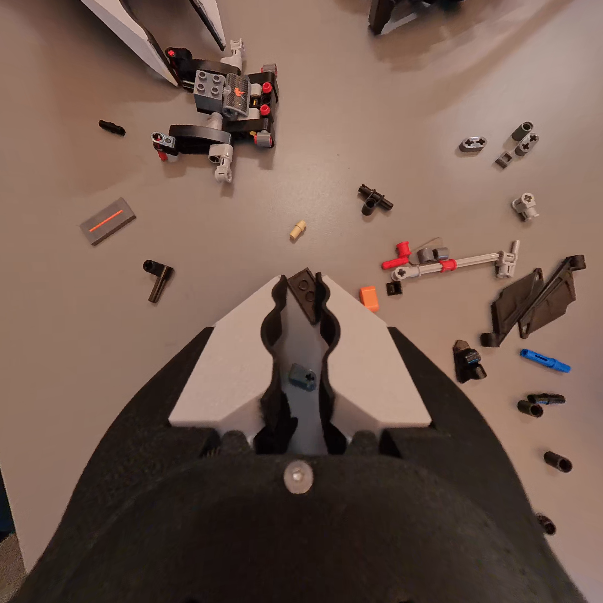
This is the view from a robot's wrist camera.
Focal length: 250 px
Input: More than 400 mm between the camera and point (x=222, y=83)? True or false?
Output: false
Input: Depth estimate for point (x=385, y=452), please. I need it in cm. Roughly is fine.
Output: 6 cm
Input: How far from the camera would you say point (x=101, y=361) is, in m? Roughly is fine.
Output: 0.15 m
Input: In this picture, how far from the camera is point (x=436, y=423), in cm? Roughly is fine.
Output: 6 cm
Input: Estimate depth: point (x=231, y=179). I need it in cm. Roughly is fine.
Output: 16 cm
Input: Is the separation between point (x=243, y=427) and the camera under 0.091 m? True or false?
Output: true
